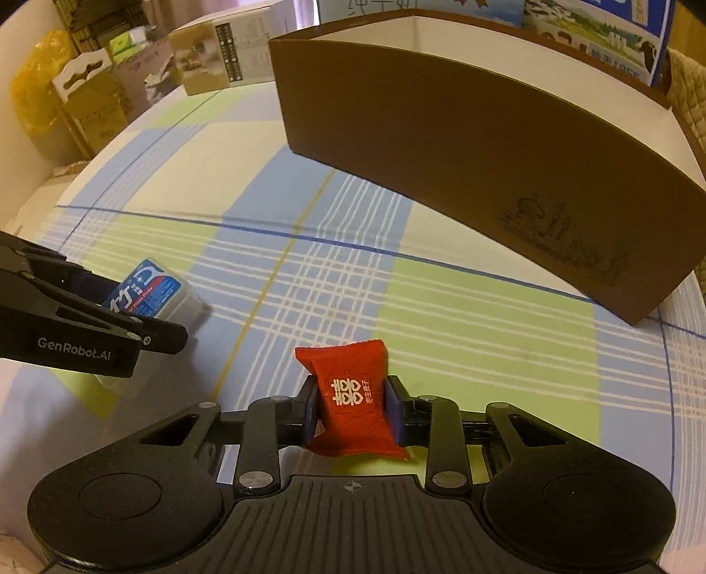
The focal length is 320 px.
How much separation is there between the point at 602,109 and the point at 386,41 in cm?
26.5

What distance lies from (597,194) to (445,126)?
0.10 metres

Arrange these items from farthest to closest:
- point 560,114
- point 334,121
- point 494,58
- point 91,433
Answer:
point 494,58
point 334,121
point 91,433
point 560,114

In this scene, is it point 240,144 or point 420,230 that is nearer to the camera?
point 420,230

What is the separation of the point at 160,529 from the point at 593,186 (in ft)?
0.71

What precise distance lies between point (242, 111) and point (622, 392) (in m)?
0.50

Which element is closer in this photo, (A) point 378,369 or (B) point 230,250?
(A) point 378,369

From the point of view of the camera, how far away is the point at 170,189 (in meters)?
0.29

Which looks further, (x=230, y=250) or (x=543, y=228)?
(x=230, y=250)

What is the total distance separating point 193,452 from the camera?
6.3 centimetres

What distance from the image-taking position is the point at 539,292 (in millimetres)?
197

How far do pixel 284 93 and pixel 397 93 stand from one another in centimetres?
11.4

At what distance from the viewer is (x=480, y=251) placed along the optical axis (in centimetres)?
21.8

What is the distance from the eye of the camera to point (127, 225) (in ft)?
0.88

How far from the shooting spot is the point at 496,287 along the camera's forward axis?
20.2cm

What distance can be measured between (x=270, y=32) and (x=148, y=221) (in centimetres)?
33.6

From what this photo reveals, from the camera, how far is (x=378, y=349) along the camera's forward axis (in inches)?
6.52

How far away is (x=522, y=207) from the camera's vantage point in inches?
7.24

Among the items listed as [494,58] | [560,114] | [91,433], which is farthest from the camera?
[494,58]

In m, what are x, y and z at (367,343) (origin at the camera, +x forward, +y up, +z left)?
(0.169, -0.019, -0.008)

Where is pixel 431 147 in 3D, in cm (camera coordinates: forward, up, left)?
(19.7, 10.6, -5.3)

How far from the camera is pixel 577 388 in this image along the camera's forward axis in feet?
0.53

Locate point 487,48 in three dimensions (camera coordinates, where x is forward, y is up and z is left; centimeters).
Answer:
(28.1, 31.1, -16.3)
